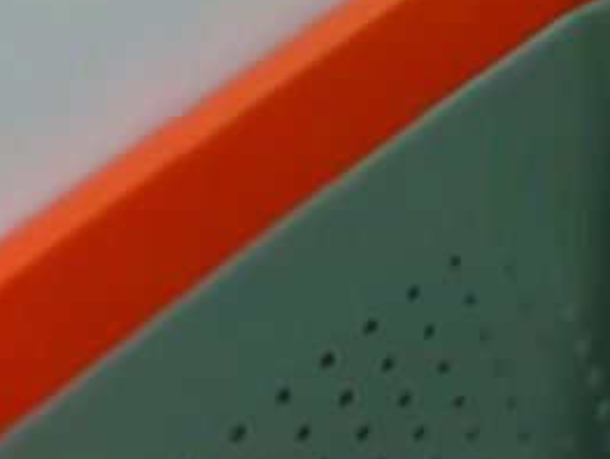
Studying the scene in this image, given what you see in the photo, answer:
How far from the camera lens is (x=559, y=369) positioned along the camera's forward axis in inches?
11.43

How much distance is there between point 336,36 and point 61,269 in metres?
0.06

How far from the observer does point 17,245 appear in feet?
0.72

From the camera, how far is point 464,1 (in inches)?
9.55

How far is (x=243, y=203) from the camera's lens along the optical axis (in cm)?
23.0

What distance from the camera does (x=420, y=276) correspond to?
25.8 centimetres

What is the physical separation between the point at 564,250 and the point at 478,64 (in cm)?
5.0

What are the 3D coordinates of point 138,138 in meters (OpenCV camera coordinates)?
(-0.026, -0.014, 0.230)

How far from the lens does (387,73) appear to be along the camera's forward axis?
0.782ft

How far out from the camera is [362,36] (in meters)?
0.23

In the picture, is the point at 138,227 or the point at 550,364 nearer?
the point at 138,227

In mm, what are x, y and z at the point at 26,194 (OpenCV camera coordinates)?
(-42, -5, 222)

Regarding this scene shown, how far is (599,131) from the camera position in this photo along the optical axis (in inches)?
10.59

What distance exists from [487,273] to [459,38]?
4.9 centimetres

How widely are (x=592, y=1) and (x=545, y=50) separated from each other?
12 millimetres

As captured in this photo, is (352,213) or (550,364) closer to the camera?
(352,213)

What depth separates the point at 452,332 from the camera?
0.27 m

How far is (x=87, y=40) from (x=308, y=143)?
3.9cm

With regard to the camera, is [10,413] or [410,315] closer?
[10,413]

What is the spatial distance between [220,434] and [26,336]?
42mm

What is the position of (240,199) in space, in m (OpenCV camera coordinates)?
(-0.010, -0.005, 0.229)
